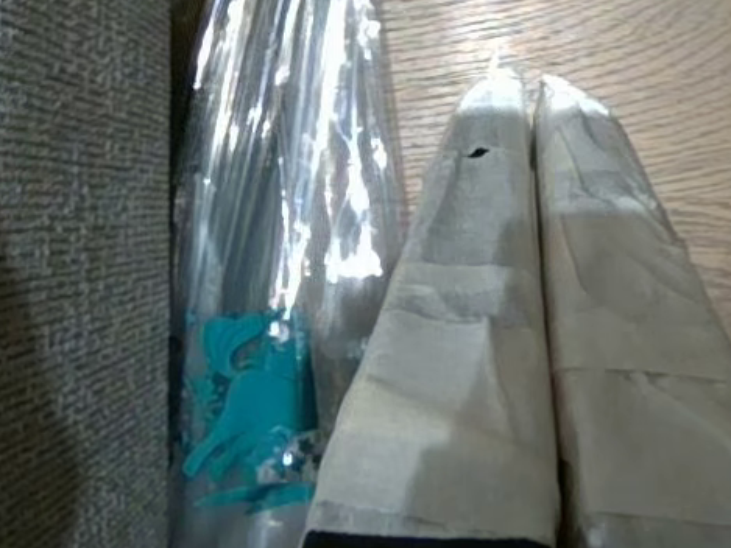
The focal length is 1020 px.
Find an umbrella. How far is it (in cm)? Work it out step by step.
Location: (287, 201)
Edge pixels: (190, 117), (390, 120)
Apparent span = √((390 − 190)² + (120 − 117)²) = 200 px
Real span ≈ 10.8 cm
Depth = focal length × real span ÷ apparent span = 1020 × 10.8 ÷ 200 = 55.1 cm
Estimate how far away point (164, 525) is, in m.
0.469
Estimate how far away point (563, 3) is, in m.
0.593
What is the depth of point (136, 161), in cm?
42.6
